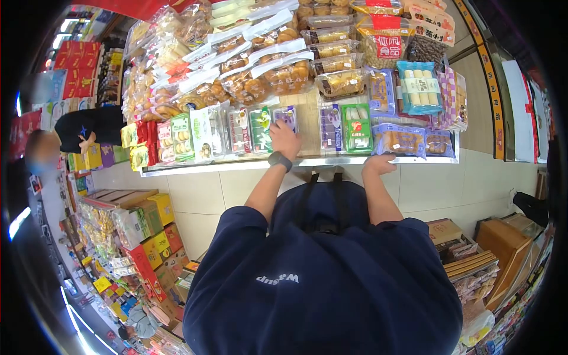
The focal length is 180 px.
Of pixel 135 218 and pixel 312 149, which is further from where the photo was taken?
pixel 135 218

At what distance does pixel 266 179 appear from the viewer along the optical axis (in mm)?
457

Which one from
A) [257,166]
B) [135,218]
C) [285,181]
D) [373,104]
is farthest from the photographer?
[135,218]

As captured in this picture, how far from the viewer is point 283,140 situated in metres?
0.512

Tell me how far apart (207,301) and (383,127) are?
24.28 inches

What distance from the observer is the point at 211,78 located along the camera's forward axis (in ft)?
1.653

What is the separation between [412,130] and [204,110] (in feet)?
2.297

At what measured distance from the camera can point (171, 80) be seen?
568 mm

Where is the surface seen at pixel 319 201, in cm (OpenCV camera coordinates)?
(9.6, 5.1, 45.2)

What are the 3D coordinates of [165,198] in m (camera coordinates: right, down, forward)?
(-1.359, 0.200, 1.804)

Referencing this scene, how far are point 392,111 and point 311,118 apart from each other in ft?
0.961

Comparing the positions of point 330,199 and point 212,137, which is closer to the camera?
point 330,199

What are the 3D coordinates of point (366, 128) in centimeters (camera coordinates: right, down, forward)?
(26.9, -16.9, 51.6)

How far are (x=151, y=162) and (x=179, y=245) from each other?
172.4 cm

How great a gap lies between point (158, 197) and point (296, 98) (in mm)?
1935

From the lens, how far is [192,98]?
608 mm

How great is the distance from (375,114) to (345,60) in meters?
0.204

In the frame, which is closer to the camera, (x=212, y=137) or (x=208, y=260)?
(x=208, y=260)

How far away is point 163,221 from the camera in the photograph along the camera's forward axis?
1.760 metres

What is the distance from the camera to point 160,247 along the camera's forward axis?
1663 millimetres

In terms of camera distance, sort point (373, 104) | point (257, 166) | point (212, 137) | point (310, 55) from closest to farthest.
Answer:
point (310, 55) → point (373, 104) → point (212, 137) → point (257, 166)

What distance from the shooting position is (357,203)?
46.2 cm

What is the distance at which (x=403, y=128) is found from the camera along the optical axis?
1.490ft
